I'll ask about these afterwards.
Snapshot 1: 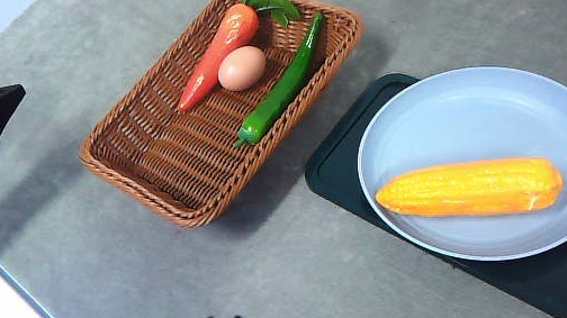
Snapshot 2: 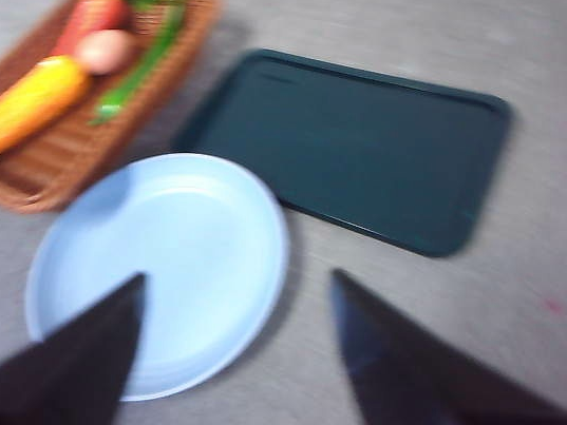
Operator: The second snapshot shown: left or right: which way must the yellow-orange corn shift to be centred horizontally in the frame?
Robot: right
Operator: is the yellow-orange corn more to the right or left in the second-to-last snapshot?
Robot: right
